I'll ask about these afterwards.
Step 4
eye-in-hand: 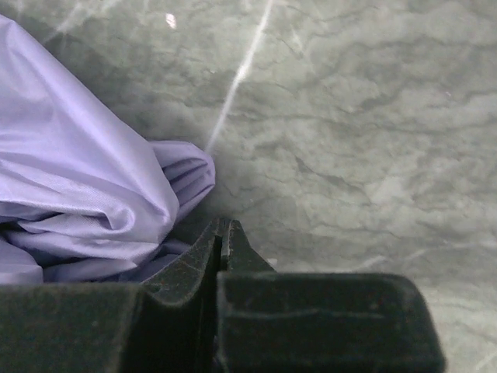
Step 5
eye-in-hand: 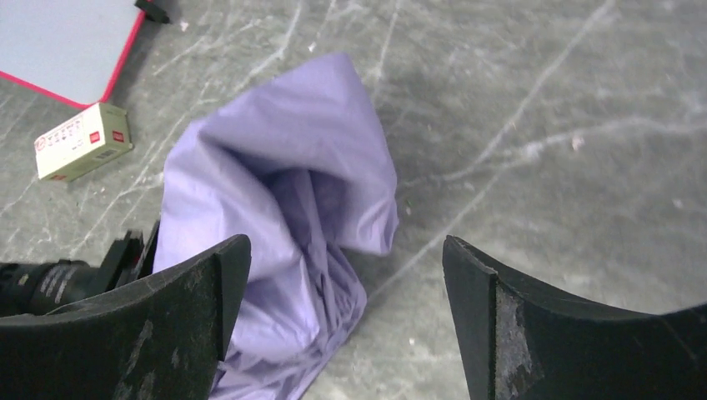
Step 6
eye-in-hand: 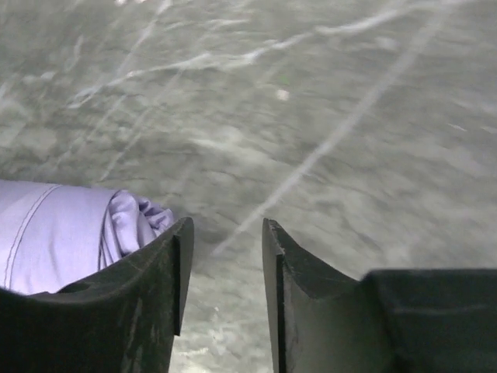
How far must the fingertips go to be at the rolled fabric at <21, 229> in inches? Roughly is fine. About 4 in.
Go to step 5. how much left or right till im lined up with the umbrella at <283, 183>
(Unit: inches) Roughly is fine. About 2 in left, I think.
